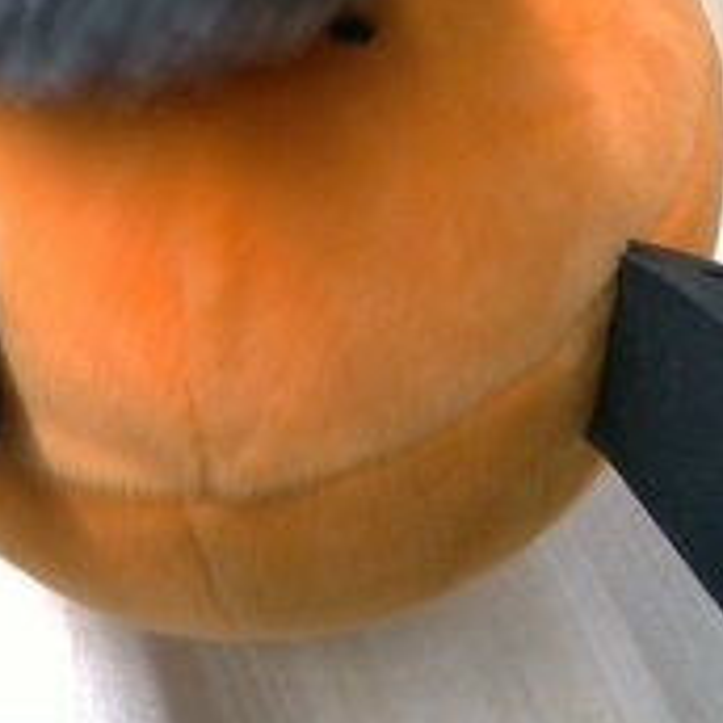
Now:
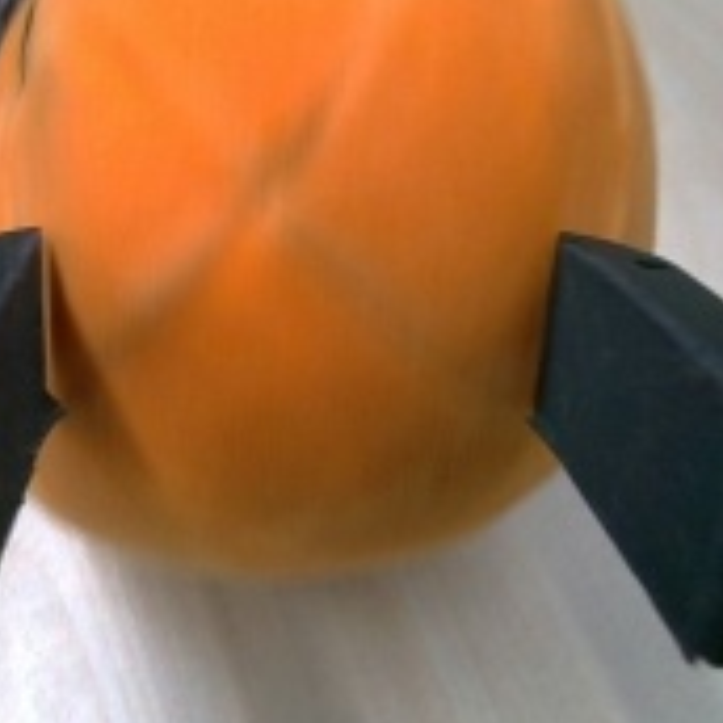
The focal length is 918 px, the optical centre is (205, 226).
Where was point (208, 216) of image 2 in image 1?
moved
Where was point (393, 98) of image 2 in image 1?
moved
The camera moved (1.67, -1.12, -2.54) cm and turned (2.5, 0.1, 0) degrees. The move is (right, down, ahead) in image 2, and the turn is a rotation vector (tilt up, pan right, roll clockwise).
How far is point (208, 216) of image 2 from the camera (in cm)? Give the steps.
Match in image 1: it moved, so can't triangulate
Depth by eye ≈ 10.6 cm
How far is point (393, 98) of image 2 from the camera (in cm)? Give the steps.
Match in image 1: it moved, so can't triangulate
Depth by eye ≈ 10.6 cm
